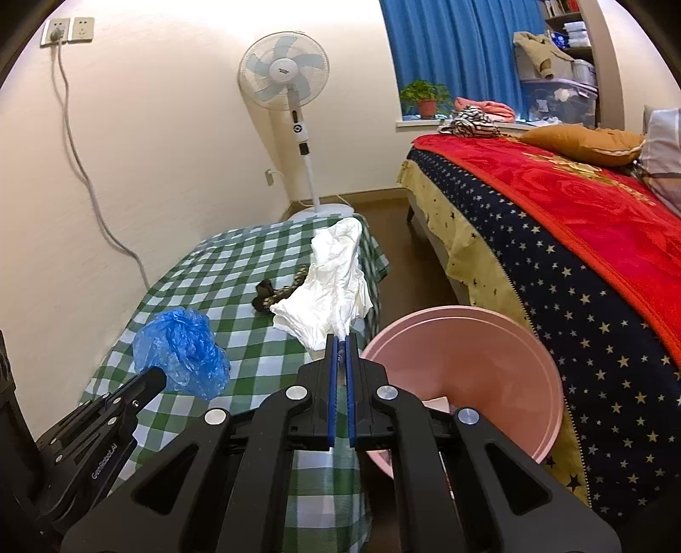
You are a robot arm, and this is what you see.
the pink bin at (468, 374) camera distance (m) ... 0.37
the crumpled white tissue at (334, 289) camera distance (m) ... 0.15
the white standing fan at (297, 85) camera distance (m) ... 1.02
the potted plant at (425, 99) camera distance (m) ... 1.40
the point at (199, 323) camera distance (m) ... 0.19
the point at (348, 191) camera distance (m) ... 1.62
